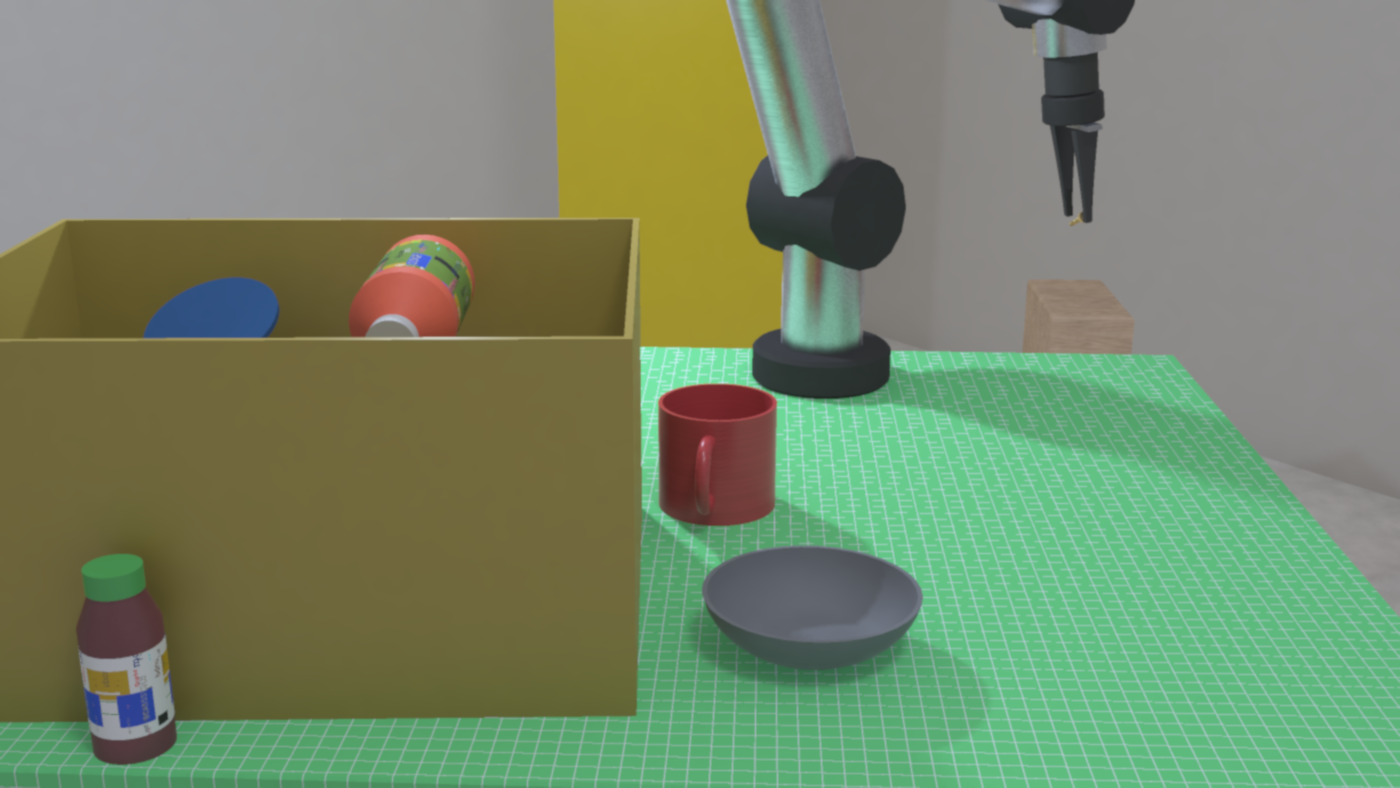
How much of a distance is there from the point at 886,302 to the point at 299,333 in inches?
123.29

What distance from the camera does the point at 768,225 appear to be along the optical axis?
1381mm

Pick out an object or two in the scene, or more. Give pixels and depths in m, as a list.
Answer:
- bowl [812,605]: 0.969 m

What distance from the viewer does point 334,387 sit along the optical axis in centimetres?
78.8

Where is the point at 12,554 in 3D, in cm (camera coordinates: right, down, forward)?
(-36.6, 8.6, 81.2)

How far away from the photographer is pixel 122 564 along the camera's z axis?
0.79 m

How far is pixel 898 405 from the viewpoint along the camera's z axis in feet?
4.48

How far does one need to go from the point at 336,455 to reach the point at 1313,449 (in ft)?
9.20

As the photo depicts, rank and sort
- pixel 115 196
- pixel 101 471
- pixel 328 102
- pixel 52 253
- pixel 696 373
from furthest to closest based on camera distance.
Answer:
pixel 328 102, pixel 115 196, pixel 696 373, pixel 52 253, pixel 101 471

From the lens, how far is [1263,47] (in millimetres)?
3097

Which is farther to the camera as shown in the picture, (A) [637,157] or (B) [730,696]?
(A) [637,157]

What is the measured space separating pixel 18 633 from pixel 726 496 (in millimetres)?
478

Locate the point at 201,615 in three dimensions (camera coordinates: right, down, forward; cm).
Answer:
(-27.0, 12.0, 82.7)

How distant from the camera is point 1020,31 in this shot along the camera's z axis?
3.58m

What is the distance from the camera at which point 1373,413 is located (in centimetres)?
306.3

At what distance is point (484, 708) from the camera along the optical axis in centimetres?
84.9

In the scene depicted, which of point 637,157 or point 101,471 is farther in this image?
point 637,157

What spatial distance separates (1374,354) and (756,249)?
4.176 ft
